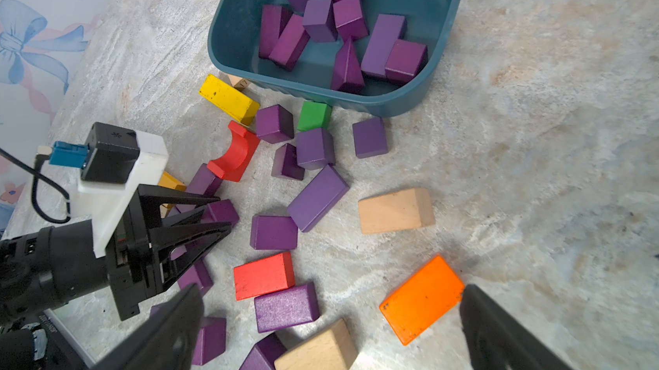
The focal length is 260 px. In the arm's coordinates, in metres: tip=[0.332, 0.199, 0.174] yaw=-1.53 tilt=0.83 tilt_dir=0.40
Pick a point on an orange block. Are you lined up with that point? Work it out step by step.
Orange block: at (422, 299)
Going straight down, the gripper lands at: (400, 262)
Offset right in the image: about 0.019 m
Offset up in the image: about -0.022 m
Image right, in the arm's axes = (cos(yaw), sin(yaw)) = (cos(-1.53), sin(-1.53)) = (0.041, -0.999)
Image up, in the arm's axes = (-sin(yaw), cos(yaw)) = (0.999, 0.041)
Move = offset right * image right + offset up * image up = 0.019 * (0.041, -0.999) + (-0.022) * (0.999, 0.041) = (-0.021, -0.020) m
New position = tip + move = (0.332, 0.199) + (-0.021, -0.020) = (0.311, 0.179) m
Length of the move = sqrt((-0.021)^2 + (-0.020)^2) = 0.029 m
Lined up (within 0.02 m)? 0.029 >= 0.02, so no
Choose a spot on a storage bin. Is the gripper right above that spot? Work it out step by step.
Storage bin: at (238, 16)
Going straight down, the gripper lands at: (400, 262)
Offset right in the image: about -0.158 m
Offset up in the image: about 0.242 m
Image right, in the arm's axes = (cos(yaw), sin(yaw)) = (cos(-1.53), sin(-1.53)) = (0.041, -0.999)
Image up, in the arm's axes = (-sin(yaw), cos(yaw)) = (0.999, 0.041)
Move = offset right * image right + offset up * image up = -0.158 * (0.041, -0.999) + 0.242 * (0.999, 0.041) = (0.235, 0.168) m
New position = tip + move = (0.332, 0.199) + (0.235, 0.168) = (0.567, 0.367) m
Length of the move = sqrt(0.235^2 + 0.168^2) = 0.289 m
Lined up (within 0.02 m)? 0.289 >= 0.02, so no
